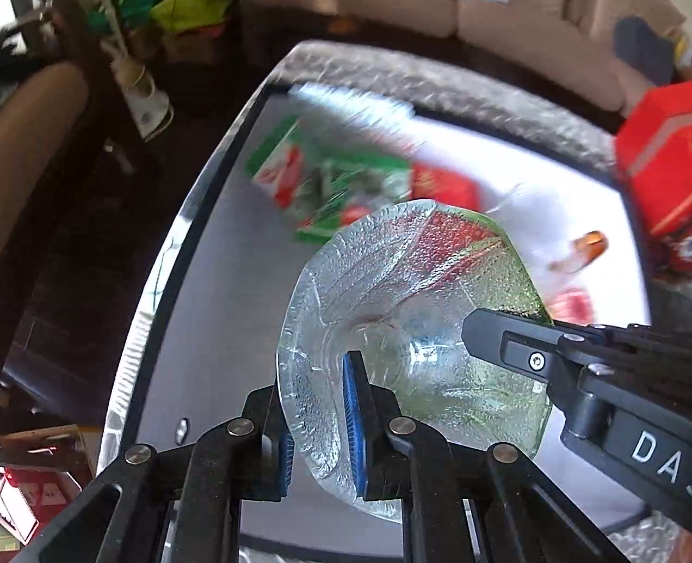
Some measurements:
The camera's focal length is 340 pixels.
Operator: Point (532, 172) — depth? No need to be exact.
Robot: Maybe 9 in.
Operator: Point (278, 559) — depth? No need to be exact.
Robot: Maybe 7 in.
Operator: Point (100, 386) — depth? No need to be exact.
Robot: Maybe 23 in.
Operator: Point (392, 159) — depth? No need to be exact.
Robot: Maybe 9 in.
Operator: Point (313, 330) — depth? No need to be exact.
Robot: Maybe 4 in.
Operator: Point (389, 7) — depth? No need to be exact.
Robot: Maybe 28 in.
